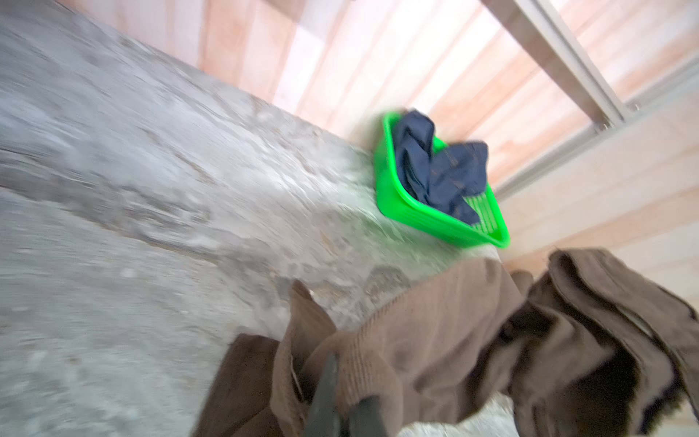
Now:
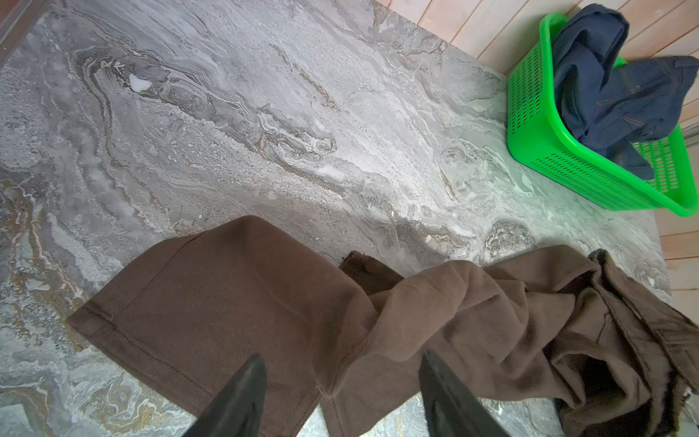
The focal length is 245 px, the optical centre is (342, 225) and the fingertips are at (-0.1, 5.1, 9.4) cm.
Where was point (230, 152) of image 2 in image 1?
[78, 232]
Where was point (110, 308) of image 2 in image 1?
out of view
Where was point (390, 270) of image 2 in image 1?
[274, 342]
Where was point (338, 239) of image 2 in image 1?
[209, 308]
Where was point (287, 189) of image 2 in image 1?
[149, 264]
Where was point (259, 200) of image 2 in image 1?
[111, 279]
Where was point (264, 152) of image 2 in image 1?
[123, 229]
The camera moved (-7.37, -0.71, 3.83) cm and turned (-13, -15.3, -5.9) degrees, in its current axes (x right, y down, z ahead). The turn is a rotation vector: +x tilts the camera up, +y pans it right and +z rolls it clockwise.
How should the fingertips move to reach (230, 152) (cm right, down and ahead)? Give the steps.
In image 1: (78, 232)
Lens distortion: small
Without the rotation = (78, 232) rotated by (13, 15.3, 5.9) degrees = (188, 160)
Disparity in x = 188 − 230 = -42 px
Pixels from centre = 188 − 342 = -154 px
Depth = (focal length × move right − pixels from centre × move ahead) / disparity = (245 × (-7.37) − (-154) × 3.83) / (-42) = (-1805.65 − (-589.82)) / (-42) = -1215.83 / (-42) = 28.9 cm
Right of the camera ≈ -13.2 cm
Down from the camera ≈ -8.1 cm
Offset = (right, down, depth) − fingertips = (-13.2, -8.1, 28.9) − (-0.1, 5.1, 9.4) = (-13.1, -13.2, 19.5) cm
Would the fingertips close on that exact spot? no
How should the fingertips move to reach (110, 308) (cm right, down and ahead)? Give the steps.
In image 1: out of view, so can't triangulate
Depth ≈ 21.4 cm
Right of the camera ≈ -20.2 cm
Down from the camera ≈ 6.8 cm
Offset = (right, down, depth) − fingertips = (-20.2, 6.8, 21.4) − (-0.1, 5.1, 9.4) = (-20.1, 1.7, 12.0) cm
Would the fingertips close on that exact spot? no
